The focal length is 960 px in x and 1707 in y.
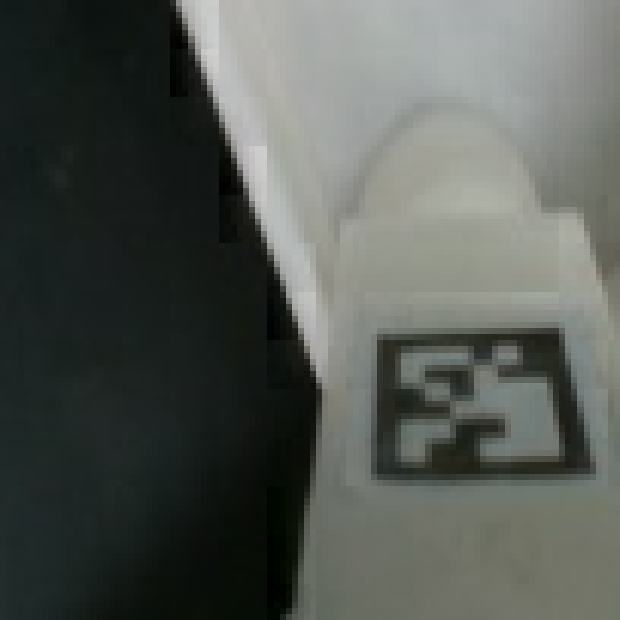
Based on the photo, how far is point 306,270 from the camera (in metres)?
0.13

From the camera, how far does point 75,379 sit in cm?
16.4

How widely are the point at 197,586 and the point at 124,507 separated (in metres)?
0.01

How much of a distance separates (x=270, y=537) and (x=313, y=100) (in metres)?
0.04

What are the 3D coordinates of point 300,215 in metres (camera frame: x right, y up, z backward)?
(-0.001, 0.007, -0.133)

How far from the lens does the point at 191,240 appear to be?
15.8cm

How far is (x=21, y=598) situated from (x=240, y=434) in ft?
0.14

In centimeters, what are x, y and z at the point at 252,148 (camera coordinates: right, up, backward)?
(-0.7, 1.2, -12.6)

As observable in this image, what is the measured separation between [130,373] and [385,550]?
0.10m

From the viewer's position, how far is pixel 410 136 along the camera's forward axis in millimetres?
149

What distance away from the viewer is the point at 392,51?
0.15m

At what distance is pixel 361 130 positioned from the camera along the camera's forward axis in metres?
0.15

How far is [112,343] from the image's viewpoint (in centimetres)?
16.2

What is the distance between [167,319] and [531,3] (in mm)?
66

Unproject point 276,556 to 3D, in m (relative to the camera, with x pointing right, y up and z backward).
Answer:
(-0.006, -0.024, -0.168)

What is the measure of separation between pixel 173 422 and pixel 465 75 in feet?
0.19

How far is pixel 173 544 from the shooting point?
169 millimetres

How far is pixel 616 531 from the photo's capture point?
0.236 ft
